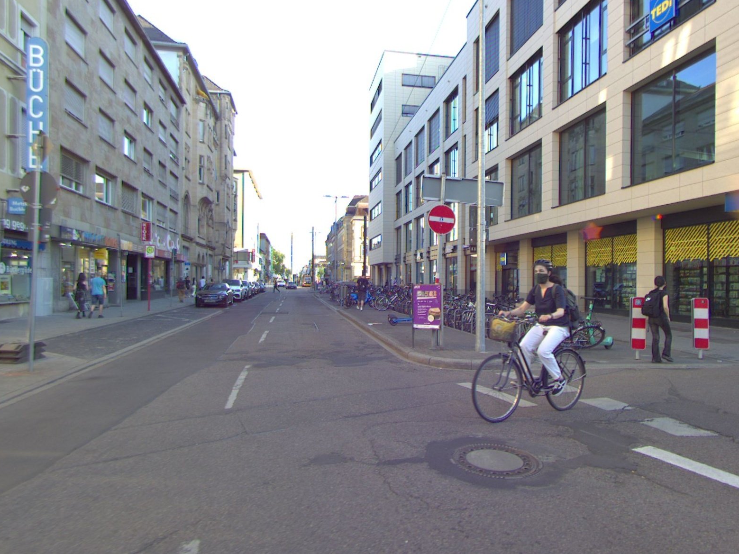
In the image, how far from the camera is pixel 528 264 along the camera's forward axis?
26.3 meters

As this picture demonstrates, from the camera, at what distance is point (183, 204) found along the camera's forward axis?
45.4 meters

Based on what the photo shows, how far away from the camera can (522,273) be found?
2656 cm

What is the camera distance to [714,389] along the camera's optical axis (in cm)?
680

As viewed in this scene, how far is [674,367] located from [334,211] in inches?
1337

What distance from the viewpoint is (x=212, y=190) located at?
190 feet

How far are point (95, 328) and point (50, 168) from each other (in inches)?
339

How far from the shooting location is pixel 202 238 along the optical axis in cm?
4911

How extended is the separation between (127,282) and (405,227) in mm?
33679

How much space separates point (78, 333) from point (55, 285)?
8.27 m

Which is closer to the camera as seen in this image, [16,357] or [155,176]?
[16,357]

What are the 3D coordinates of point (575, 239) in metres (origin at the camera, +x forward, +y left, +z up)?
(21.48, -9.58, 1.68)

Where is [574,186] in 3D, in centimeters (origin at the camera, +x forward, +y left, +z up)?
(5525, -2447, 1041)

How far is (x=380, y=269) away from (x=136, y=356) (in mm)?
63967

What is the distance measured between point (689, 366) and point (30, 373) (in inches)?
467

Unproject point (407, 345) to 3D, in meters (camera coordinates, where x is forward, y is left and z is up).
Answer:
(9.93, -0.81, -1.39)

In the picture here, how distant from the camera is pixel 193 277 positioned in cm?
4578

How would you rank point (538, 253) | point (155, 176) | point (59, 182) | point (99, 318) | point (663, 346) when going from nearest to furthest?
point (663, 346) < point (99, 318) < point (59, 182) < point (538, 253) < point (155, 176)

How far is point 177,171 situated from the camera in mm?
40354

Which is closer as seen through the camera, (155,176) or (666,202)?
(666,202)

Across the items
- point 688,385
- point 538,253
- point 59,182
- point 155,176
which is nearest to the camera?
point 688,385

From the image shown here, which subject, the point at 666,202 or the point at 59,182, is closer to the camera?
the point at 666,202

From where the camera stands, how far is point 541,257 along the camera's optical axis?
82.7 feet
